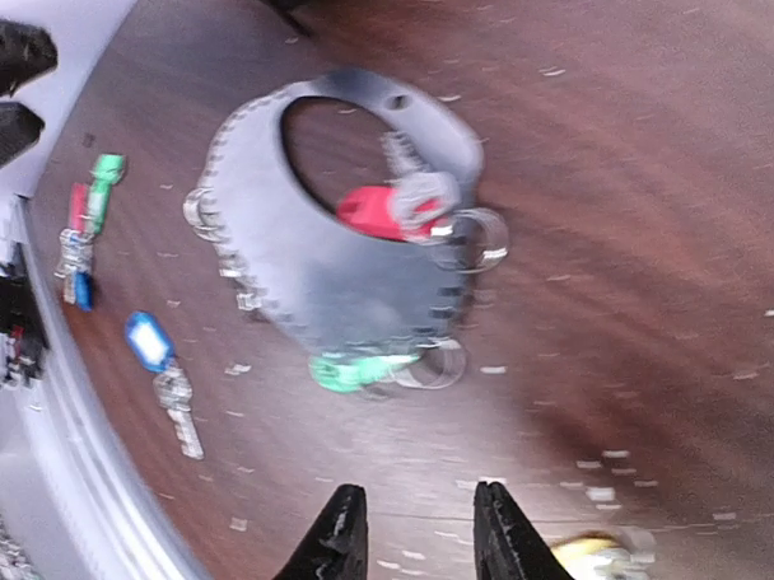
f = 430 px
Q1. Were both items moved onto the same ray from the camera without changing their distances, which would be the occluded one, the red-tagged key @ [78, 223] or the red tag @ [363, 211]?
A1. the red-tagged key

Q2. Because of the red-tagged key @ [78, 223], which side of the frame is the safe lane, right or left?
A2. right

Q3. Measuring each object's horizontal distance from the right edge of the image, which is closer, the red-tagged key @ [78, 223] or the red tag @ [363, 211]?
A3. the red tag

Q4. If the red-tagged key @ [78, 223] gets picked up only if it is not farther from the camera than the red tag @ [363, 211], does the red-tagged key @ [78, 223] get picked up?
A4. no

